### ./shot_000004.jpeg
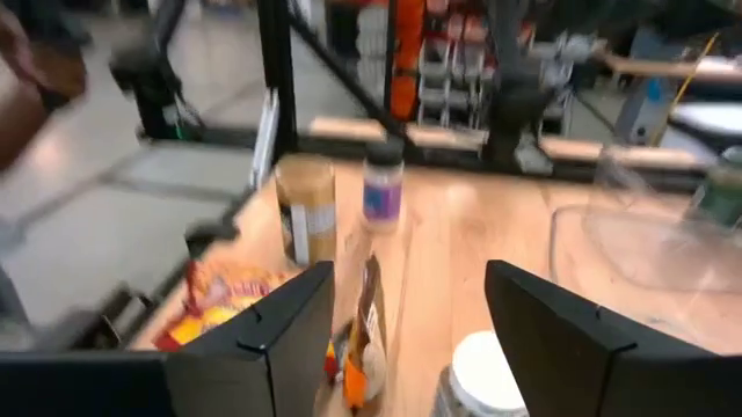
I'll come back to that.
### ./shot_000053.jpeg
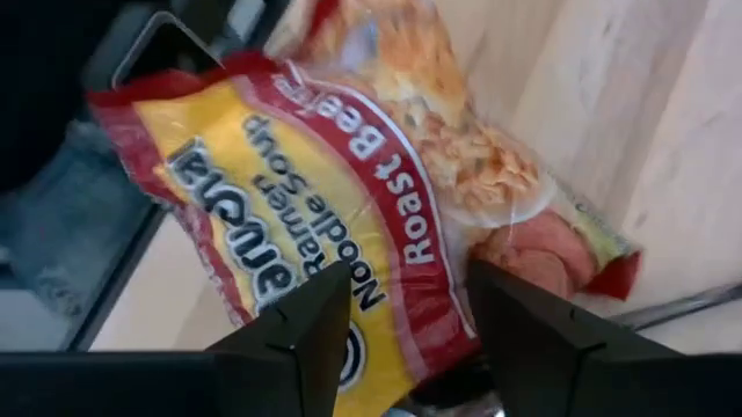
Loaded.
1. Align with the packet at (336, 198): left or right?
From what I can see, left.
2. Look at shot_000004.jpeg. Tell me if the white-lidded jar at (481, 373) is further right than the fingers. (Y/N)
Y.
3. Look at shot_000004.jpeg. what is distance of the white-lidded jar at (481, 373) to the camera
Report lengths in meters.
Its depth is about 0.196 meters.
